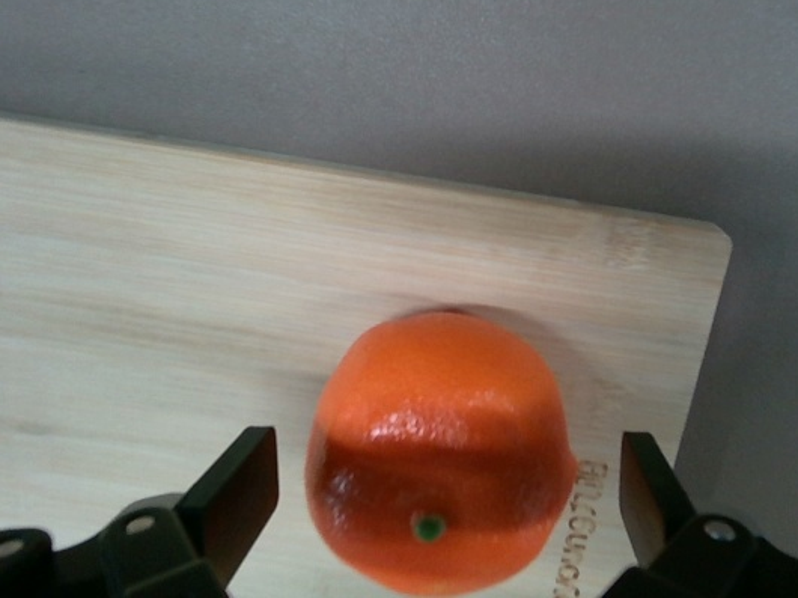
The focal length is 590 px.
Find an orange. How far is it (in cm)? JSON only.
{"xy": [440, 470], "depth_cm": 14.2}
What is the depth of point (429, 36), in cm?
18.0
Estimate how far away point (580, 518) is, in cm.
20.7
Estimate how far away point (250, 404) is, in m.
0.201
